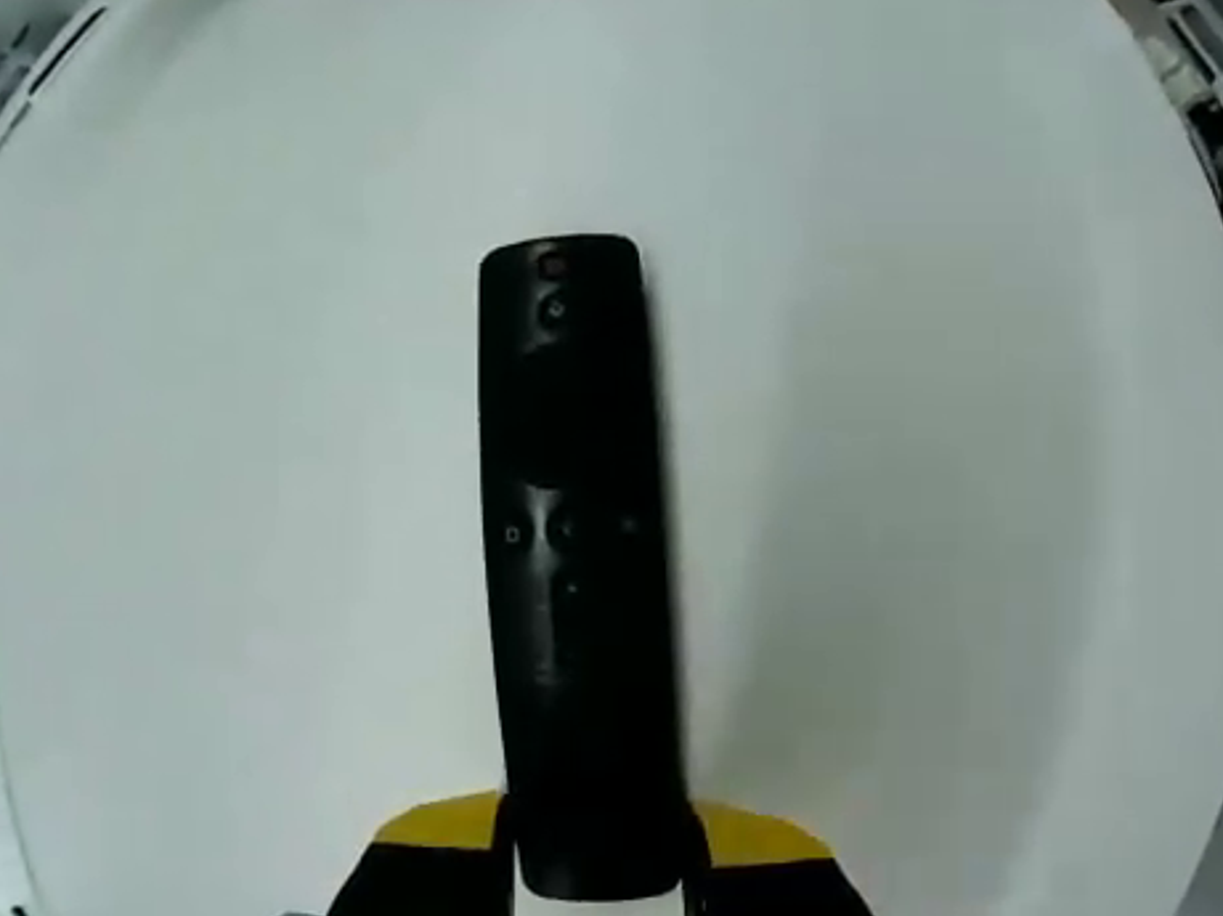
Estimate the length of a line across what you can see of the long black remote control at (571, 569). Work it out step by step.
Actual size ≈ 3.4 cm
Opposite edges: (489, 577), (666, 561)
Size in the image = √((666 − 489)² + (577 − 561)²) = 178 px
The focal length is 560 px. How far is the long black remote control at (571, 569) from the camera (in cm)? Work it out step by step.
Distance = focal length × actual size ÷ size in the image = 560 × 3.4 ÷ 178 = 10.7 cm
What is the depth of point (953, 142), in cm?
12.5
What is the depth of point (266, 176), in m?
0.137
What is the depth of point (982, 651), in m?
0.118
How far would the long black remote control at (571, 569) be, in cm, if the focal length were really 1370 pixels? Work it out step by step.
Distance = focal length × actual size ÷ size in the image = 1370 × 3.4 ÷ 178 = 26.2 cm
